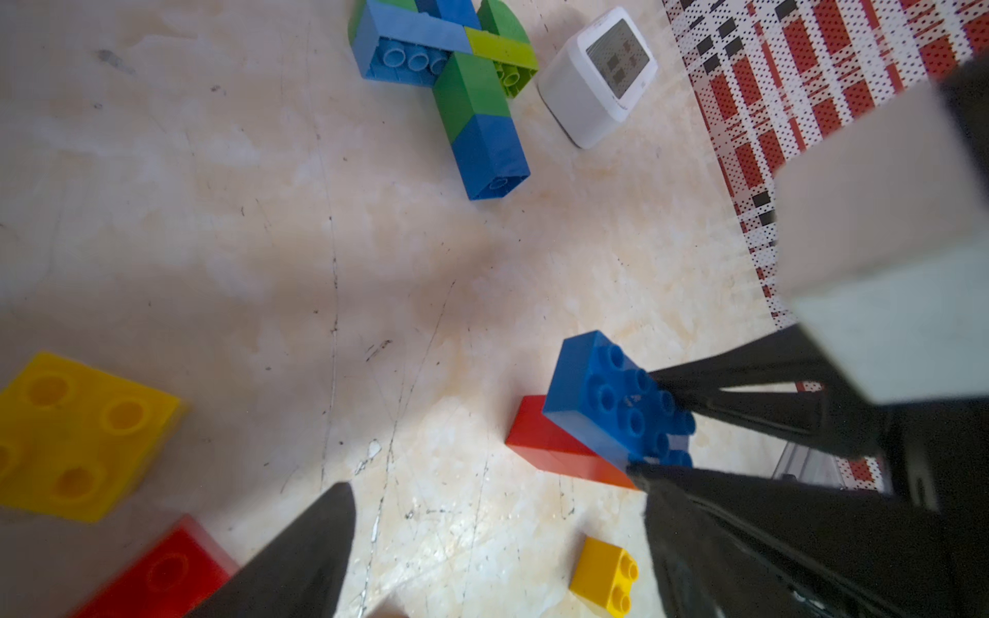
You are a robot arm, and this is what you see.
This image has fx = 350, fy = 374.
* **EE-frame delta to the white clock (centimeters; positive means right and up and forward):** (8.1, 11.8, 26.8)
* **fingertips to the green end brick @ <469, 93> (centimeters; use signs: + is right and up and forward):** (-1.8, 10.0, 18.1)
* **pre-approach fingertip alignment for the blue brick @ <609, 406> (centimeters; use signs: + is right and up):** (3.9, 0.3)
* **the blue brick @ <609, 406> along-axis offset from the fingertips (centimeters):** 3.2
